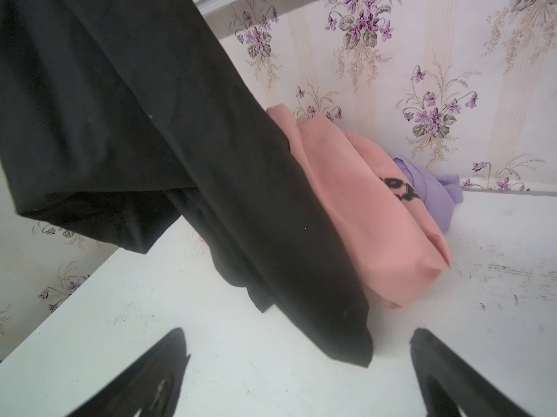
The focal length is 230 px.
how much farther is point (42, 377) compared to point (467, 368)
Report lengths in mm.
Answer: 400
Would you say point (230, 42) lies more than 300 millimetres from where the camera is? Write 1 for yes and 0 for no.
Answer: 1
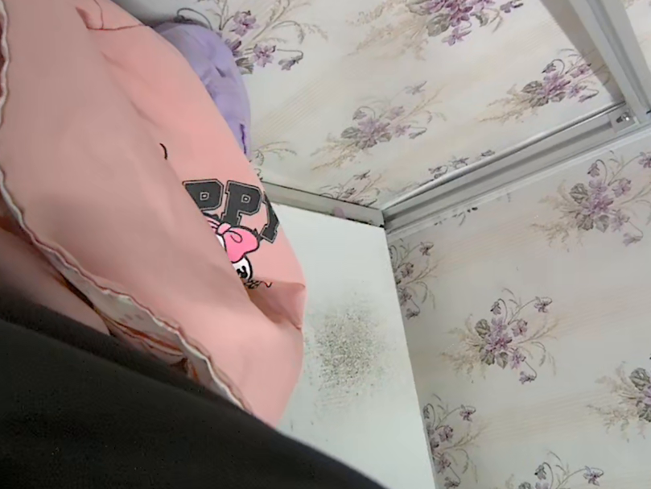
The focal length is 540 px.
Would you say point (390, 69) lies more than 300 millimetres from where the camera is? Write 1 for yes and 0 for no.
Answer: 1
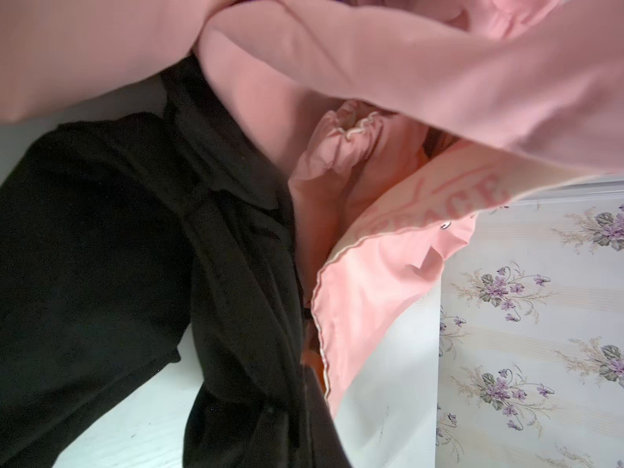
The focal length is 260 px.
Would you say point (385, 25) lies more than 46 millimetres from where the camera is? Write 1 for yes and 0 for no.
Answer: 1
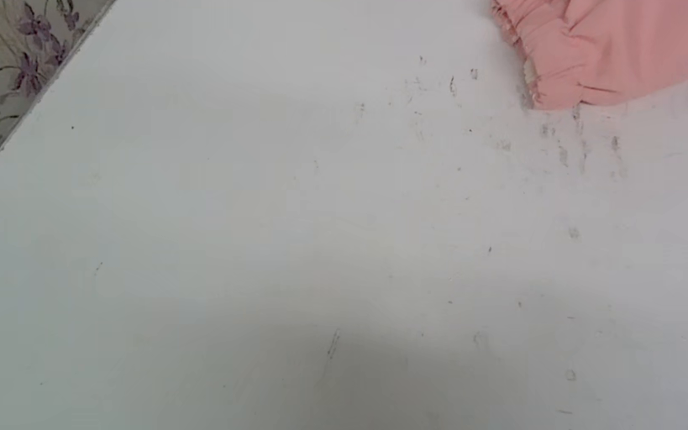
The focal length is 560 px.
Would you say point (189, 310) lies more than 200 millimetres from where the camera is? Write 1 for yes and 0 for no.
Answer: 1
